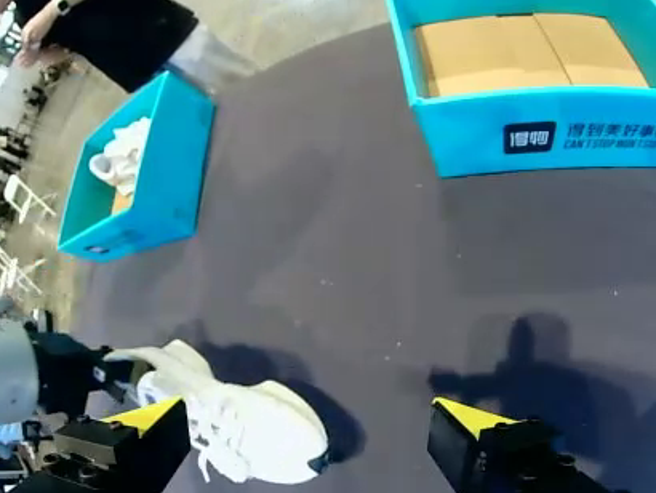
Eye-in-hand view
How far from the camera would you say the spot at (309, 256) is?
(A) 19.1 centimetres
(B) 44.2 centimetres
(C) 29.0 centimetres
(D) 67.4 centimetres
Answer:
B
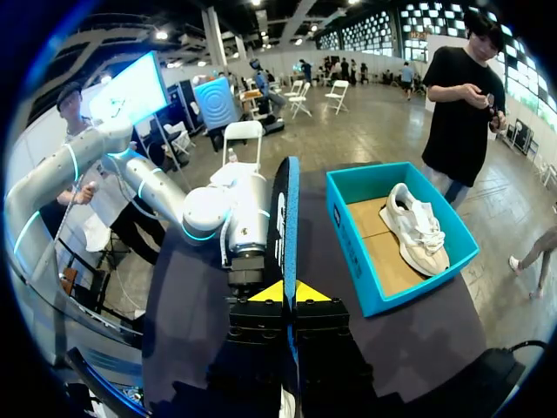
How far from the camera would you say the spot at (375, 301) is?
(A) 27.6 centimetres
(B) 47.2 centimetres
Answer:
A
